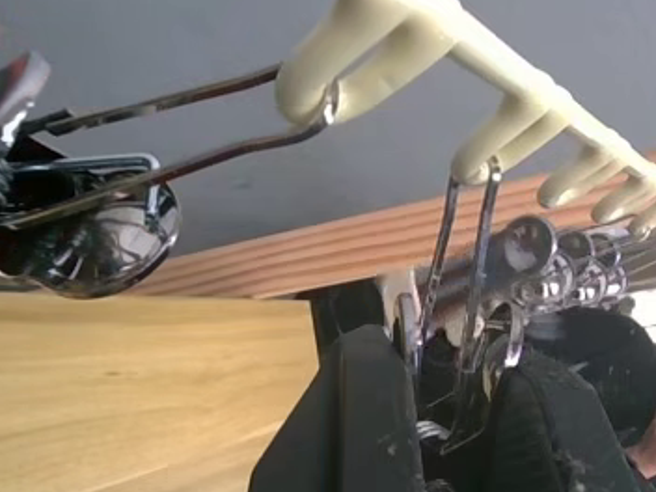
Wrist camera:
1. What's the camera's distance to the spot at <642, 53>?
Somewhere near 0.447 m.
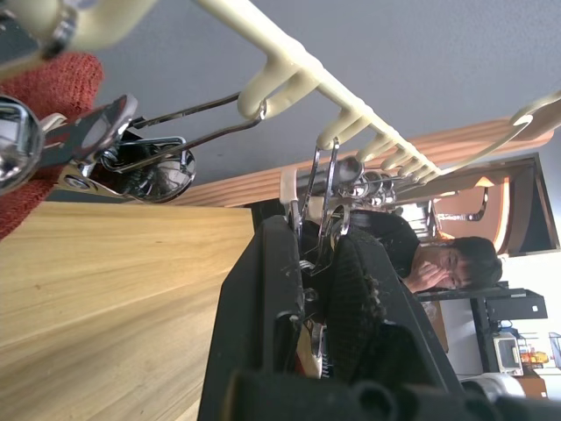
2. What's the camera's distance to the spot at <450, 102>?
Somewhere near 0.440 m.
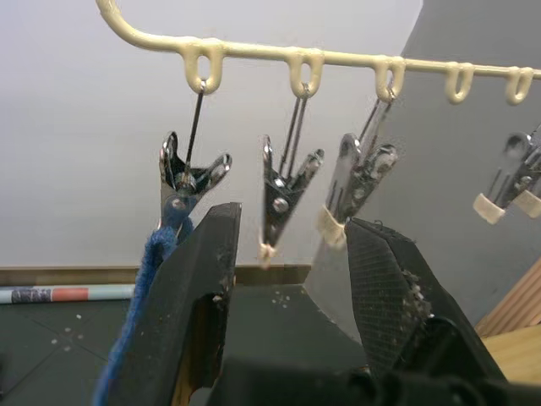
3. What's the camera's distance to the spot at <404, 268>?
Somewhere near 0.072 m.
